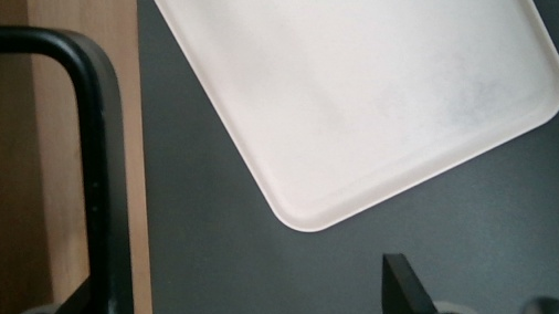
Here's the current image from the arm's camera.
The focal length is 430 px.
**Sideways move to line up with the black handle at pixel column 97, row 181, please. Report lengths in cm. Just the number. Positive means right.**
-3.6

